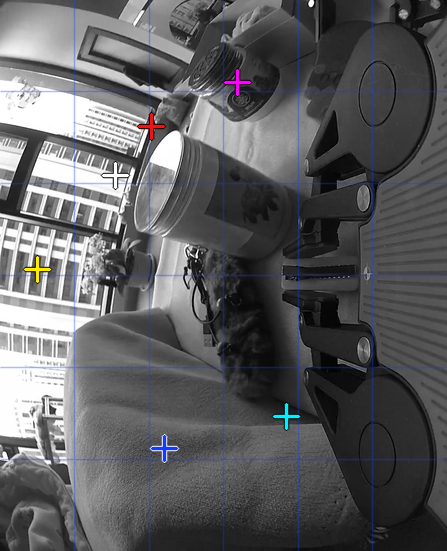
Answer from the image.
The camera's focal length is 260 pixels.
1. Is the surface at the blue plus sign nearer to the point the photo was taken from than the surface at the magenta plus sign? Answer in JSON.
{"estimate": true}
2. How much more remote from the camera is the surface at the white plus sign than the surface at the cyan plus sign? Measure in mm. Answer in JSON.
{"estimate_mm": 1823}
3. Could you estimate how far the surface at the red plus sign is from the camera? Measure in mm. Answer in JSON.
{"estimate_mm": 2042}
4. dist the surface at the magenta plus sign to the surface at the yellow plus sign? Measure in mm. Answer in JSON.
{"estimate_mm": 2101}
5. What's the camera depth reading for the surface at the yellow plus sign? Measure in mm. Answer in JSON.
{"estimate_mm": 1654}
